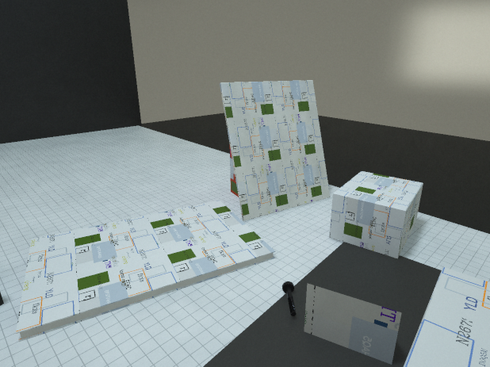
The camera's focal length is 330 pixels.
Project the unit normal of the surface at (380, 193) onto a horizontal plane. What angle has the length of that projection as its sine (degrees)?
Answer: 0 degrees
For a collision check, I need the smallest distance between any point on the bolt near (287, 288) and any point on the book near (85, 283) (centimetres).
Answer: 6 cm
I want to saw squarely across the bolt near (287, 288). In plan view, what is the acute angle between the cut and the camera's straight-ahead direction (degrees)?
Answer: 90 degrees
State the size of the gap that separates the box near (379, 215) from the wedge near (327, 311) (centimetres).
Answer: 13 cm
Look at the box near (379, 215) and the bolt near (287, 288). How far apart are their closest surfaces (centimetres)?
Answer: 12 cm
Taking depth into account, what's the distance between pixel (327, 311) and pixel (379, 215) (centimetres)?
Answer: 16 cm
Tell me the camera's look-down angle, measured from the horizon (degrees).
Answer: 21 degrees
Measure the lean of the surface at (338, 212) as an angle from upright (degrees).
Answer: 0 degrees
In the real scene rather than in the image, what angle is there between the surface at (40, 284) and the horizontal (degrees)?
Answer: 0 degrees
